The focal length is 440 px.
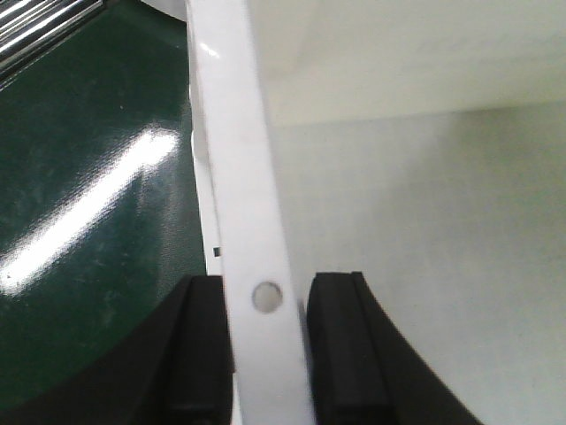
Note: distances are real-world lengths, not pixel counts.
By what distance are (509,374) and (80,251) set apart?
346mm

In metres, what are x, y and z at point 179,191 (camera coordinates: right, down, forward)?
(-0.084, 0.000, 0.409)

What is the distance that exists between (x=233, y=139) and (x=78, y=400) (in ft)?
0.22

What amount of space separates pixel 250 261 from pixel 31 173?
375 mm

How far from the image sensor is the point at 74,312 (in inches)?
14.26

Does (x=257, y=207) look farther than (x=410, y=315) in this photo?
No

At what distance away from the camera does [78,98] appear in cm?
43.4

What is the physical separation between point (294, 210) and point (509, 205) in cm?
17.3

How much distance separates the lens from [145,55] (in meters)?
0.46

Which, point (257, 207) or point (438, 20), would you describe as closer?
point (257, 207)

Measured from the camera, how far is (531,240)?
0.34m

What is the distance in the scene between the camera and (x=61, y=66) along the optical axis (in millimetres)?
441

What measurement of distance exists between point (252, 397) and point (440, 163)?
0.996 feet

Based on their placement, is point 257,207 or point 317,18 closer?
point 257,207

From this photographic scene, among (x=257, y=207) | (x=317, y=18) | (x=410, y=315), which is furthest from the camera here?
(x=410, y=315)

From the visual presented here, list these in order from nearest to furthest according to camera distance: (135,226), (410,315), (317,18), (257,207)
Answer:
(257,207) < (317,18) < (410,315) < (135,226)

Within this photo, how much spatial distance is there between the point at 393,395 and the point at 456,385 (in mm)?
271

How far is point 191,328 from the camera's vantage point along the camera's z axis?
0.09m

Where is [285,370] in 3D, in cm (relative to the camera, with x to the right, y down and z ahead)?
(0.3, 3.6, 8.8)

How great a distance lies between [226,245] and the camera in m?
0.10

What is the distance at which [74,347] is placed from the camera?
1.153 ft

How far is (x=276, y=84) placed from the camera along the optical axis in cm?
28.3

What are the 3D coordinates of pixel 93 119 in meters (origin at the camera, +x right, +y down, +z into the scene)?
(-0.172, -0.070, 0.429)
